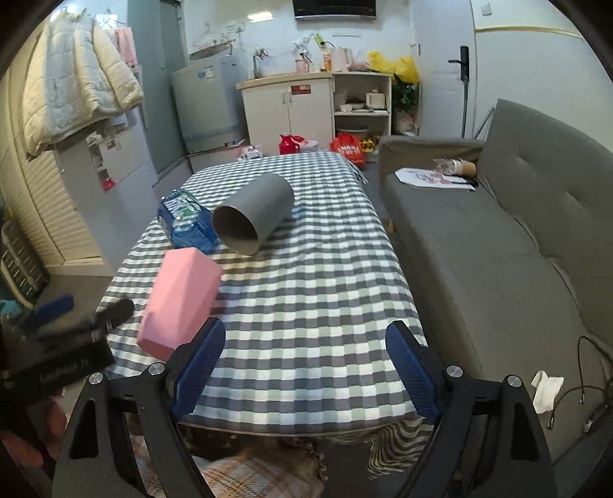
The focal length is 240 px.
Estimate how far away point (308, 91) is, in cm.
149.6
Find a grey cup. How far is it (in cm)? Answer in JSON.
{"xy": [253, 213], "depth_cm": 24.7}
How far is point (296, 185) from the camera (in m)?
0.420
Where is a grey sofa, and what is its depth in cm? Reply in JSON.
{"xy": [498, 245], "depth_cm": 54.5}
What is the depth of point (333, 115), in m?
1.622
